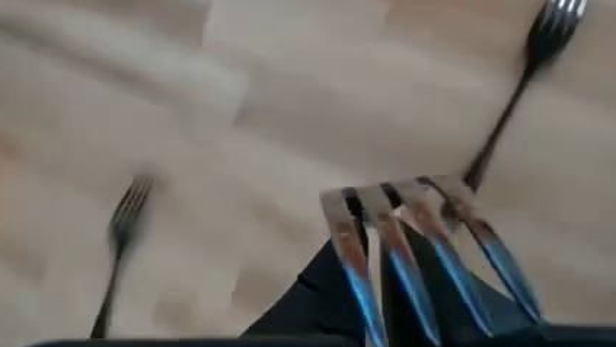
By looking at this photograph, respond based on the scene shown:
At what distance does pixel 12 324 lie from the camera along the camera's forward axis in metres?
0.489

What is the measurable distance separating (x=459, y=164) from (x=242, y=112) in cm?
17.0

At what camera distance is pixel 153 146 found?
40.7 cm

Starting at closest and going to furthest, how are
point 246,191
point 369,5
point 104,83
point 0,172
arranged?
point 369,5, point 246,191, point 104,83, point 0,172

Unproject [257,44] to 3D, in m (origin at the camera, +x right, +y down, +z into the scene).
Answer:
(-0.039, -0.100, 0.364)

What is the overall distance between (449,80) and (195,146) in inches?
8.17

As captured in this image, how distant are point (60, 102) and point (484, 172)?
14.68 inches

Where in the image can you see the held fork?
(401, 254)

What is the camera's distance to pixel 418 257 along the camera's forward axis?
0.082m

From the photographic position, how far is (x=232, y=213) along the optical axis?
38.8 cm

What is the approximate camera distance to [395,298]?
0.083 metres

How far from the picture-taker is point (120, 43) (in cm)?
40.8

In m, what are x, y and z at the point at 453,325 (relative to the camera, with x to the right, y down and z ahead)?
(0.019, 0.020, 0.060)

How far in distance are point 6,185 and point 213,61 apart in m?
0.259

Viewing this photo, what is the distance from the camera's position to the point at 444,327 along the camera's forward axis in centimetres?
6.1

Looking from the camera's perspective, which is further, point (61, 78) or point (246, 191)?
point (61, 78)

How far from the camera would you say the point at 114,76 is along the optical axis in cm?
41.3

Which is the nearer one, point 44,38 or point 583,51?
point 583,51
